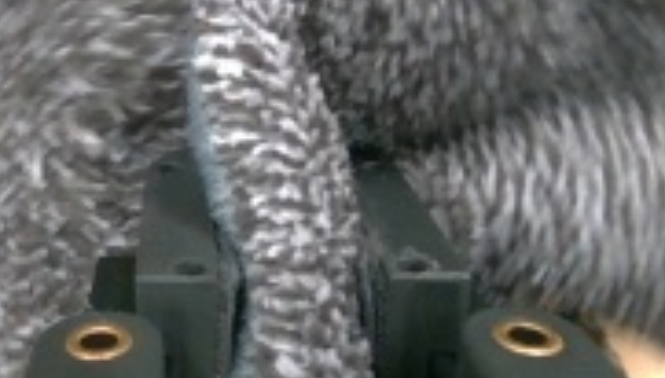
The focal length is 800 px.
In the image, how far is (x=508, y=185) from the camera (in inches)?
3.75

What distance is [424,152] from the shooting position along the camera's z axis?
96mm

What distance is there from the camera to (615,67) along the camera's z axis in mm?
96

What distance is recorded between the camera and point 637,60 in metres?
0.10

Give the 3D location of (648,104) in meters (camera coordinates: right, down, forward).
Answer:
(0.035, -0.010, 0.097)

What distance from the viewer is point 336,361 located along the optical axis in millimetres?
74

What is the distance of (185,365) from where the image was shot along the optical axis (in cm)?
7.1

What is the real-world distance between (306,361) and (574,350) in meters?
0.02

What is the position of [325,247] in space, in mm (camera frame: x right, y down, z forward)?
(-1, 6, 77)

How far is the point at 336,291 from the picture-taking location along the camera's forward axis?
0.08m

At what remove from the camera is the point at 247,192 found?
0.250 feet

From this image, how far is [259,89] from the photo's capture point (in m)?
0.08

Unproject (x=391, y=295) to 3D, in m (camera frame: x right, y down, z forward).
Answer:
(0.005, 0.009, 0.074)
